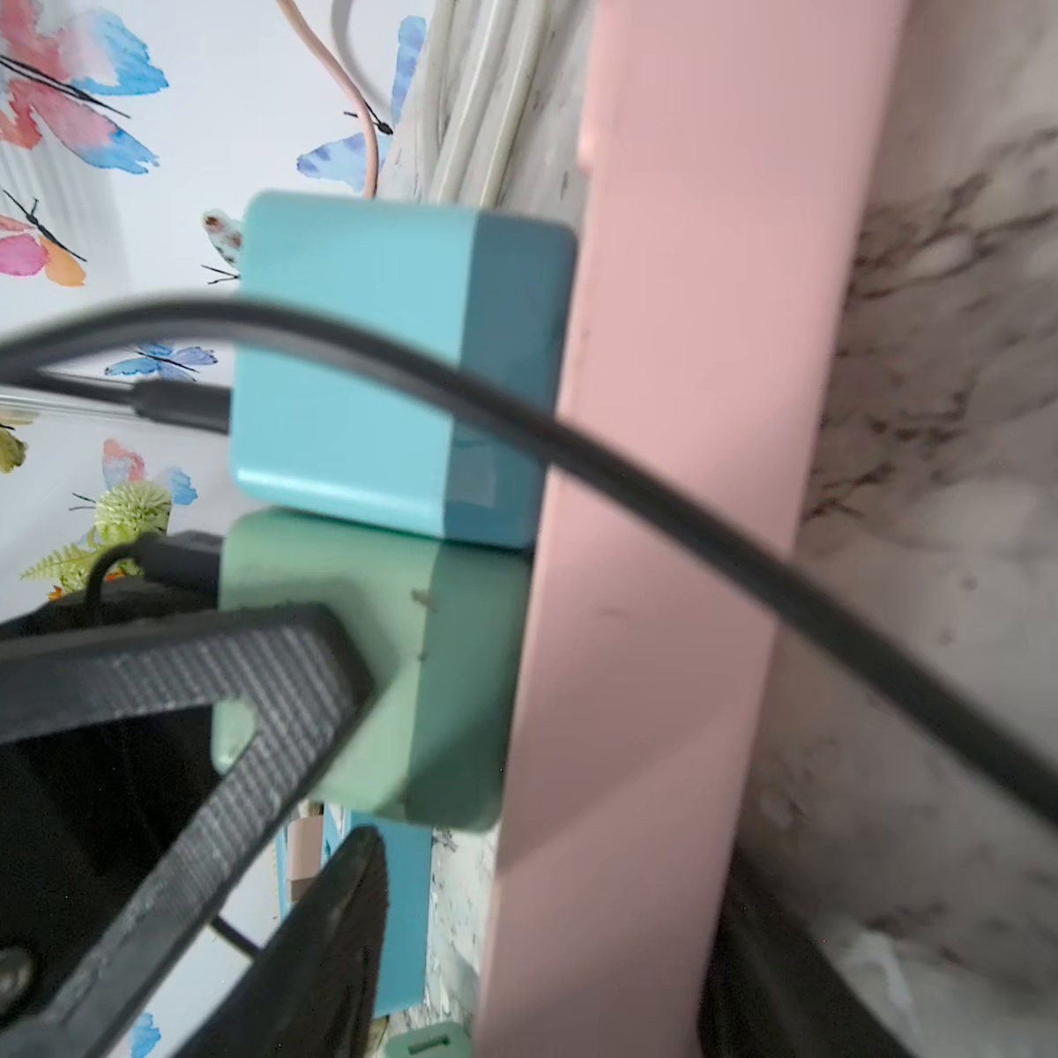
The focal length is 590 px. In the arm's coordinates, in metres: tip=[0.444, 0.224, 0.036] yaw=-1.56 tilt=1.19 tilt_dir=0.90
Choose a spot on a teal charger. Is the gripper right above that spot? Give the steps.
Teal charger: pixel (447, 277)
Where the gripper would land: (522, 863)
Error right in the picture ≈ 0.031 m (measured in the arm's xy plane; from this camera angle, the point appears left of the landing spot)
Error up in the picture ≈ 0.072 m
Picture right, in the arm's axes = (cos(yaw), sin(yaw)) = (cos(-1.56), sin(-1.56)) = (0.011, -1.000)
Picture up, in the arm's axes = (-sin(yaw), cos(yaw)) = (1.000, 0.011)
Move = error right · picture right + error up · picture up = 0.031 · (0.011, -1.000) + 0.072 · (1.000, 0.011) = (0.072, -0.030) m
Goal = tip + move = (0.444, 0.224) + (0.072, -0.030) = (0.516, 0.194) m
Distance to move = √(0.072² + (-0.030)²) = 0.078 m
Lined up (within 0.02 m)? 0.078 ≥ 0.02, so no
